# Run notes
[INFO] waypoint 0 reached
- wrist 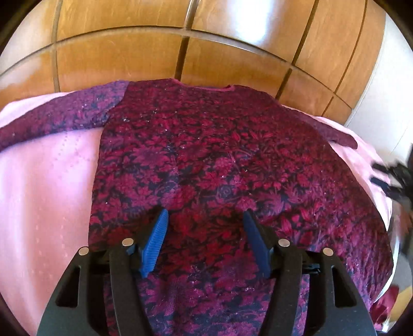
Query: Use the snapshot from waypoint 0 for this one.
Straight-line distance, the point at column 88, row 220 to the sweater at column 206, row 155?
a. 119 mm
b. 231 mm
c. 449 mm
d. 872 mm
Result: a
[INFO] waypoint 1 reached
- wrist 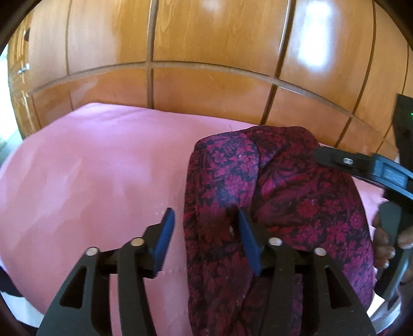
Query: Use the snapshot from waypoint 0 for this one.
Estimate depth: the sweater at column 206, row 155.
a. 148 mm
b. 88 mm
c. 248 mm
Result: a
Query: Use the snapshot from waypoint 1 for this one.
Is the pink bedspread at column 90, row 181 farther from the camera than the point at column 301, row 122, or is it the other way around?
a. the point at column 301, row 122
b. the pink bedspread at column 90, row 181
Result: a
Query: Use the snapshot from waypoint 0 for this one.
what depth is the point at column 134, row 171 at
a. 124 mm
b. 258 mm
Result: a
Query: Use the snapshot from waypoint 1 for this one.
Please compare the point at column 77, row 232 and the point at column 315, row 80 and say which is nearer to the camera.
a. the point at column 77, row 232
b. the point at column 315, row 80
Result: a
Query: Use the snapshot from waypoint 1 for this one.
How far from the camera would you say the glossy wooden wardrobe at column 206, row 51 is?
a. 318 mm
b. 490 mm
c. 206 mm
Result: a
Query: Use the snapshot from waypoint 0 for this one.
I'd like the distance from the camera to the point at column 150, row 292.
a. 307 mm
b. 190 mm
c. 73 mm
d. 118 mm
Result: c
